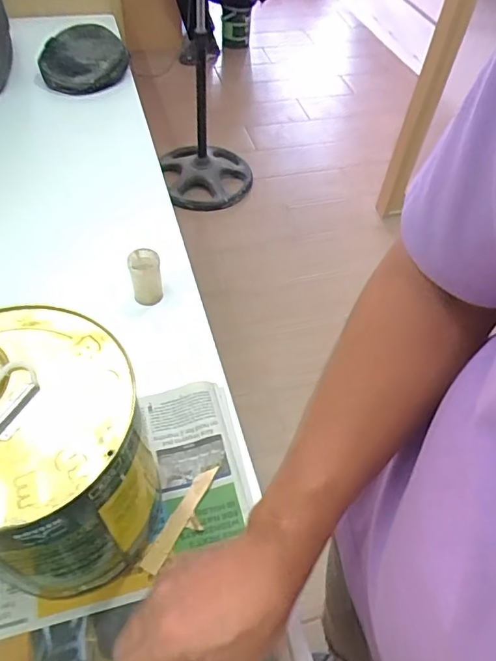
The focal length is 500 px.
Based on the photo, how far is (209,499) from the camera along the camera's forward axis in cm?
49.6

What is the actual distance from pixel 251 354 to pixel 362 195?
3.131ft

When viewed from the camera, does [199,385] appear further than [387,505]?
Yes

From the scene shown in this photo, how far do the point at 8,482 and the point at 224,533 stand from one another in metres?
0.240

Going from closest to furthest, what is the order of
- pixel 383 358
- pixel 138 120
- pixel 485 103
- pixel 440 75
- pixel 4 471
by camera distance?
pixel 485 103 → pixel 4 471 → pixel 383 358 → pixel 138 120 → pixel 440 75

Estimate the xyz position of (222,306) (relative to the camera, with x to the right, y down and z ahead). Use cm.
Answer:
(-8.0, -7.4, 156.2)

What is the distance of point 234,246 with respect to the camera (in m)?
1.720

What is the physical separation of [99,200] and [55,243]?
0.099 m

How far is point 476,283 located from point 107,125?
73.1cm

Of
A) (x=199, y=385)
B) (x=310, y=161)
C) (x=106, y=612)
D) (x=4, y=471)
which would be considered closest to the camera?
(x=4, y=471)

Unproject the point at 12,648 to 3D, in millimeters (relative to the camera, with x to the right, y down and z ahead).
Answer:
(-192, 258, 408)

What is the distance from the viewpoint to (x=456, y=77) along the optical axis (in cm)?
168.6

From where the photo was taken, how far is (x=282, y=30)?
2537 mm

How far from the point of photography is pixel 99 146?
83.3 centimetres

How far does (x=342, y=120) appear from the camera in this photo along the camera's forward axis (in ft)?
7.638

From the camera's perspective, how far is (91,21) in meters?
0.929

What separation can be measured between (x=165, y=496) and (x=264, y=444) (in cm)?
95.9

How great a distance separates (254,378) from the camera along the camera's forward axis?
1.515 metres

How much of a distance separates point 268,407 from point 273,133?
1249 mm

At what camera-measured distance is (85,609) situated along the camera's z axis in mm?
430

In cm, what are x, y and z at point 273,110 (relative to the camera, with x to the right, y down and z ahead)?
(11.4, -97.3, 221.8)

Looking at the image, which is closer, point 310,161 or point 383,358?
point 383,358

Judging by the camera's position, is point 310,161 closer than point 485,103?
No
